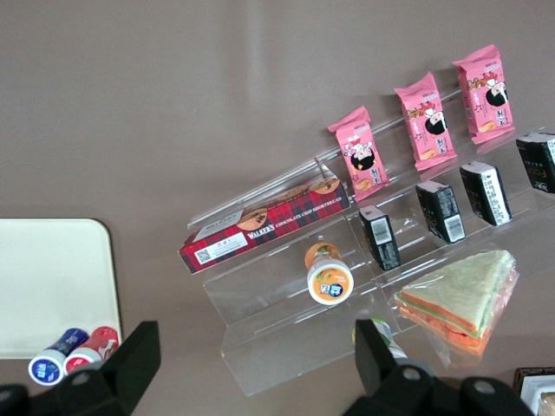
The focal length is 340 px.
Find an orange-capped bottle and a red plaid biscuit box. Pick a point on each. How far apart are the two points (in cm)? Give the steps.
Orange-capped bottle: at (327, 276), depth ≈ 39.8 cm
Red plaid biscuit box: at (264, 227), depth ≈ 44.8 cm
Difference across the image ≈ 9.5 cm
Depth difference = 44.8 - 39.8 = 5.0 cm
Total distance = sqrt(difference across the image^2 + depth difference^2) = sqrt(9.5^2 + 5.0^2) = 10.7 cm
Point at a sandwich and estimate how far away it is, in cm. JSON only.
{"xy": [459, 299], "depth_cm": 35.4}
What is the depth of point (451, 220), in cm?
41.1
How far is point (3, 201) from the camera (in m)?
0.558
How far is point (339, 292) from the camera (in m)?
0.404
